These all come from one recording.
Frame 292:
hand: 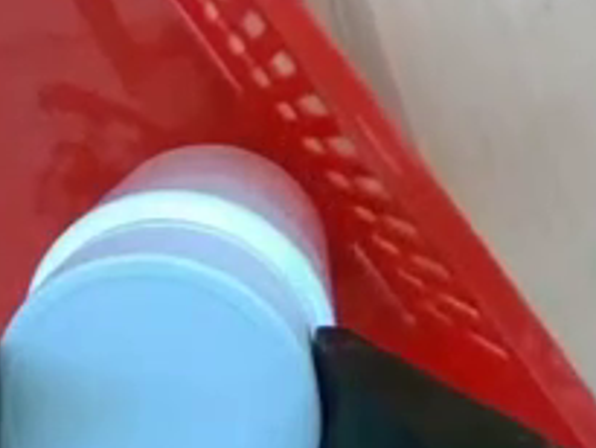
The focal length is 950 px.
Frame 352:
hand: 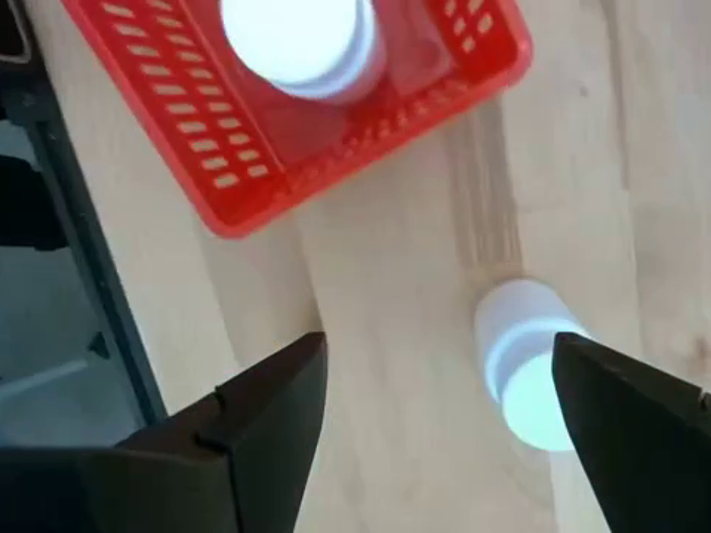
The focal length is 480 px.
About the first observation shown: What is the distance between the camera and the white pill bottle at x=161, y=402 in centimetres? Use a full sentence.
The estimated depth of the white pill bottle at x=161, y=402 from the camera is 10.0cm.
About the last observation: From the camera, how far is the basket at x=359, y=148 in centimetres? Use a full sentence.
Judging by eye, the basket at x=359, y=148 is 15.3cm from the camera.
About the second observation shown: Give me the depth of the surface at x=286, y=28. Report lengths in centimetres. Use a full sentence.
The distance between the camera and the surface at x=286, y=28 comes out to 12.5cm.
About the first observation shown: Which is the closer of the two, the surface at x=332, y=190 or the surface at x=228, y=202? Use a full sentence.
Checking the surface at x=332, y=190 against the surface at x=228, y=202, the one with less depth is the surface at x=228, y=202.
